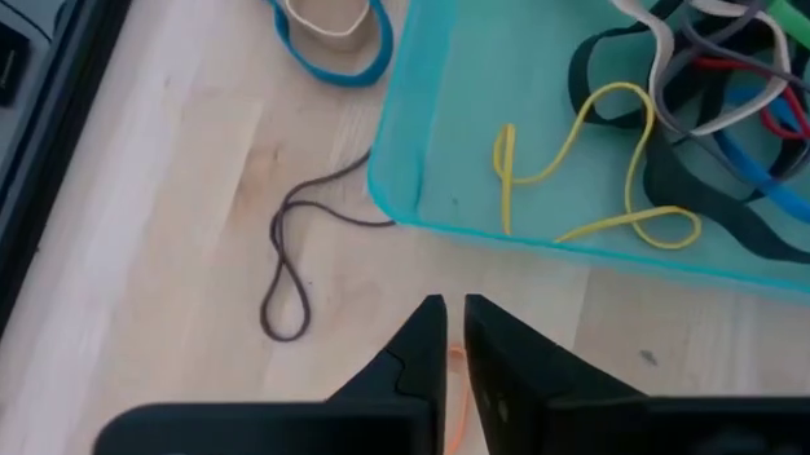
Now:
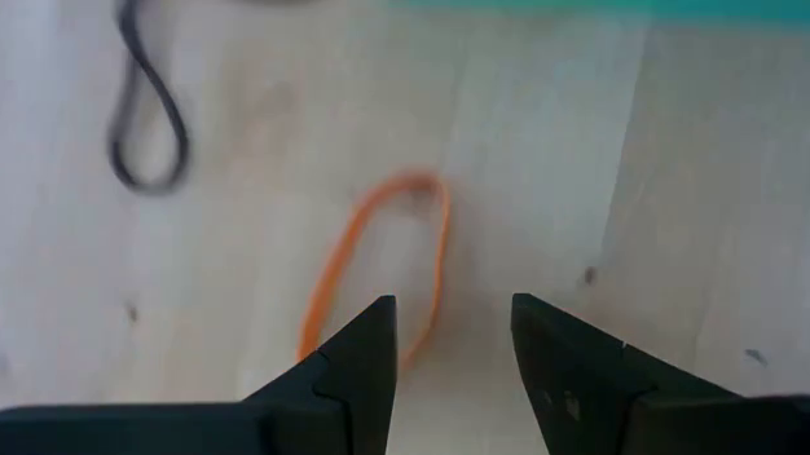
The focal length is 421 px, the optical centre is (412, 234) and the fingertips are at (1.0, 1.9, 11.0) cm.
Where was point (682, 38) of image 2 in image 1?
[608, 276]
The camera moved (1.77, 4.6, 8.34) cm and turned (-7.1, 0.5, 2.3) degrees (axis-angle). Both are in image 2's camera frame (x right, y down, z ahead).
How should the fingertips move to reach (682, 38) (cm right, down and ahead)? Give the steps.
Same point in image 1: (608, 276)
Lens distortion: small
With the camera's turn undone = (608, 276) rotated by (7.1, -0.5, -2.3) degrees = (603, 216)
Shift in y = 216 - 38 = 178 px
Pixels from centre = 216 - 234 = -18 px
Depth = (focal length · move down - pixels from centre · move ahead) / shift = (421 · 4.6 - (-18) · 8.34) / 178 = (1936.6 - (-150.12)) / 178 = 2086.72 / 178 = 11.7 cm
Right of the camera = (x - centre x) · depth / focal length = (682 - 412) · 11.7 / 421 = 7.5 cm
Down from the camera = (y - centre y) · depth / focal length = (38 - 234) · 11.7 / 421 = -5.4 cm
Offset = (right, down, depth) - fingertips = (7.5, -5.4, 11.7) - (1.0, 1.9, 11.0) = (6.5, -7.3, 0.7) cm
If I closed now, would that point be between the fingertips? no
